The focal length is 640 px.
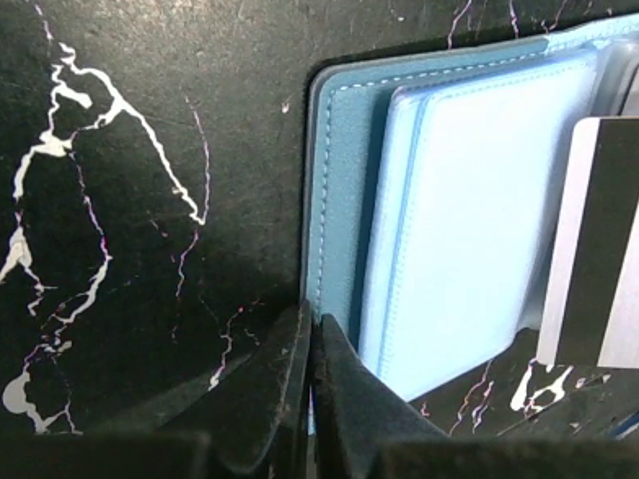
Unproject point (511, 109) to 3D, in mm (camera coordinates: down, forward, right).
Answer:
(-28, 140, 42)

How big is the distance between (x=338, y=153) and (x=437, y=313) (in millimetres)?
59

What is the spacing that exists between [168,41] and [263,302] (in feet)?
0.21

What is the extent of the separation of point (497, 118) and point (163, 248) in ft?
0.25

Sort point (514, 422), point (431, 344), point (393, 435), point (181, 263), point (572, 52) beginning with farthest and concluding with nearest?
point (514, 422) → point (431, 344) → point (572, 52) → point (181, 263) → point (393, 435)

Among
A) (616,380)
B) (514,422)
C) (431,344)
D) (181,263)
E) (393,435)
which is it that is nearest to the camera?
(393,435)

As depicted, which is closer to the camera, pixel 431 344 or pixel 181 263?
pixel 181 263

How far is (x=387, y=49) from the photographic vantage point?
0.12 meters

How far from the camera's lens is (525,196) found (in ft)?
0.53

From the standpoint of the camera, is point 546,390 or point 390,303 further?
point 546,390

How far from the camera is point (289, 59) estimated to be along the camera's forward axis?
113mm

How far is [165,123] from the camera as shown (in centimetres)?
10.6

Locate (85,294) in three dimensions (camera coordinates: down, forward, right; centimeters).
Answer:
(1.0, 11.5, -4.2)

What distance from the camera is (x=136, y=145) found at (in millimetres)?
105

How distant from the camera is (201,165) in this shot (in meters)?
0.11

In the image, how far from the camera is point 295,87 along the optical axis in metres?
0.12

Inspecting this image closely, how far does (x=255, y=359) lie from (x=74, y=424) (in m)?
0.05

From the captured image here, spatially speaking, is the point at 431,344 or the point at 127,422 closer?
the point at 127,422

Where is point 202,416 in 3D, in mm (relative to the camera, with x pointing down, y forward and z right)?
(23, 85, -15)

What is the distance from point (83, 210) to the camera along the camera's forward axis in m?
0.11

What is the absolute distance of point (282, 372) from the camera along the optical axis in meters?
0.10

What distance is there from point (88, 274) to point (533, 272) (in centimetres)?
12.5

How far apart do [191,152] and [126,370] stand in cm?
4.9
